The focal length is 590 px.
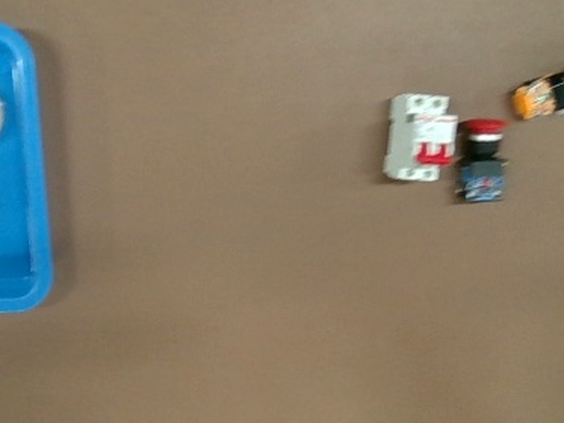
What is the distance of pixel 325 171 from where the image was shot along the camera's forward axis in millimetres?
580

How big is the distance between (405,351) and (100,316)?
0.32 metres

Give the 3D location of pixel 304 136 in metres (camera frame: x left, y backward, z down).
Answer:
(-0.021, -0.572, -0.072)

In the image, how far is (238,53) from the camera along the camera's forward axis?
0.55 metres

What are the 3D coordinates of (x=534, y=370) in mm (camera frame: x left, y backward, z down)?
(-275, -647, 175)

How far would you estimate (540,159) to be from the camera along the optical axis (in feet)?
1.99

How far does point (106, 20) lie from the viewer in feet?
1.74

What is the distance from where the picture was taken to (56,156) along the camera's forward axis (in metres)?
0.55

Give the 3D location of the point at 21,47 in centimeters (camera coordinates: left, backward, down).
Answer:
(22.5, -49.6, -14.2)

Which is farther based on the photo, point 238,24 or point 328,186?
point 328,186

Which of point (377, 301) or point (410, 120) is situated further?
point (377, 301)

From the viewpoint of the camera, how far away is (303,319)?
0.60 m

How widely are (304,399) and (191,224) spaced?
0.23 meters

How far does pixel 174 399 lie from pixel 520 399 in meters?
0.38

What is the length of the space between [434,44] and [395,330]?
289 millimetres

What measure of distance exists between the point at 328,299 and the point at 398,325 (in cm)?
8.1

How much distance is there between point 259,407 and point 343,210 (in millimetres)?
228

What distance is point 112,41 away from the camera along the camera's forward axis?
0.54m

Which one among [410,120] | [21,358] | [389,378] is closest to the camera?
[410,120]

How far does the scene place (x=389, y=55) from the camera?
569mm

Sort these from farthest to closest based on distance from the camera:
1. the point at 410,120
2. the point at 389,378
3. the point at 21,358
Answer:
the point at 389,378 > the point at 21,358 > the point at 410,120

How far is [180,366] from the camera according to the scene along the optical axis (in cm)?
59.7

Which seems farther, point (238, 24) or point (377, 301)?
point (377, 301)
